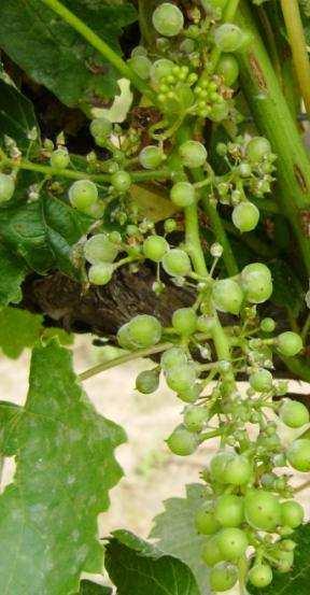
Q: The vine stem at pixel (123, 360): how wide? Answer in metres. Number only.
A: 0.002
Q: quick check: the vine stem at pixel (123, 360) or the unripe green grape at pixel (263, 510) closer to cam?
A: unripe green grape
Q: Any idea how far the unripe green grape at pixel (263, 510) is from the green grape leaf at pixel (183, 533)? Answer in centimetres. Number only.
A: 16.9
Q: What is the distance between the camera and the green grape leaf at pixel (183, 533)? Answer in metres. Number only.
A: 0.484
